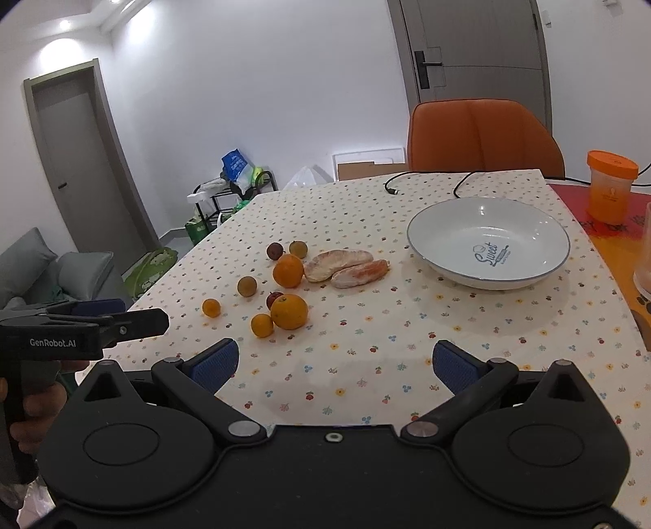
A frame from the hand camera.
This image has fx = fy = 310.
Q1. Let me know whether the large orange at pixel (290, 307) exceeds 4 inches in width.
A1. no

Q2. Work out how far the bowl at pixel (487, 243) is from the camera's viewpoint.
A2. approx. 14 inches

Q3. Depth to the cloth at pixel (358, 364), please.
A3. approx. 10 inches

